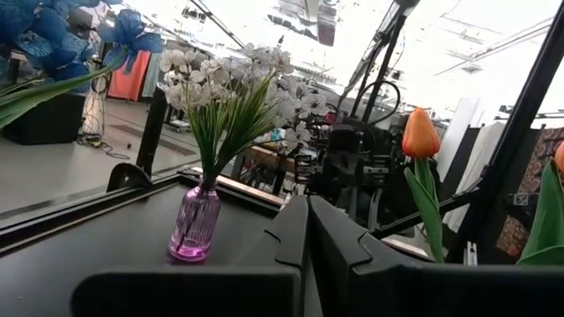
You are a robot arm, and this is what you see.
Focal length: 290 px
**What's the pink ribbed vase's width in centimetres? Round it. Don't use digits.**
Six centimetres

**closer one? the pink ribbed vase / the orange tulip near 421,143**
The orange tulip

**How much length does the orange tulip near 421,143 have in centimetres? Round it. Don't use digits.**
Five centimetres

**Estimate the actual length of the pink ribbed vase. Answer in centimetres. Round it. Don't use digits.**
Eleven centimetres

